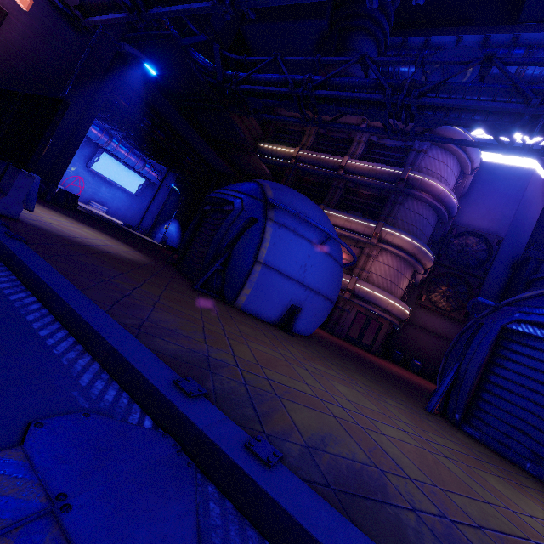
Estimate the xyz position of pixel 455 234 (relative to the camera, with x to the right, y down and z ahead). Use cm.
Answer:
(1735, -358, 2577)

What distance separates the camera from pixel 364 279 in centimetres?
2086

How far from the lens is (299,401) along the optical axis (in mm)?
3467

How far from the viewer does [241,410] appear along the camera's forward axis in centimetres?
253

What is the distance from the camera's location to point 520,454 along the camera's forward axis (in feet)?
20.6

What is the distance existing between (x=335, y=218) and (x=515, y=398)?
17.3 meters

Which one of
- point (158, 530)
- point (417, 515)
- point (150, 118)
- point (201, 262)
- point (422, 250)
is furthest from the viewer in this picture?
point (150, 118)

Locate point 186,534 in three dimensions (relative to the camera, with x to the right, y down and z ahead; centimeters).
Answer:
(-40, 123, 128)

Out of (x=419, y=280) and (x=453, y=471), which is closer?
(x=453, y=471)

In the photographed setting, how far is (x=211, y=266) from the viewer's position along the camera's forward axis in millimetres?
8883

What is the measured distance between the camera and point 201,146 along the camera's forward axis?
23.8 m

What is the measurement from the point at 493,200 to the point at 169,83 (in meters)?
29.6

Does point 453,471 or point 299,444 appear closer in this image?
point 299,444

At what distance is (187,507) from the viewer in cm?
141

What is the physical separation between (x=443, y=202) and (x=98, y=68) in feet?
79.6

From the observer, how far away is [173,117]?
2078 centimetres

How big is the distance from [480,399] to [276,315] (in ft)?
20.1

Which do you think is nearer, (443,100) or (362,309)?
(443,100)

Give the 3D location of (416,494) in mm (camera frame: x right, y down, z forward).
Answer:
(1364, 2104, 2574)

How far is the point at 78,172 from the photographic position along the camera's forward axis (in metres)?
34.0

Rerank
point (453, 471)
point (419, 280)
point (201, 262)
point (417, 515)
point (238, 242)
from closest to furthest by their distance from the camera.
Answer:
1. point (417, 515)
2. point (453, 471)
3. point (238, 242)
4. point (201, 262)
5. point (419, 280)

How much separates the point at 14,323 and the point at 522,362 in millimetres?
9877

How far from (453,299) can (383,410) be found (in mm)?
24387
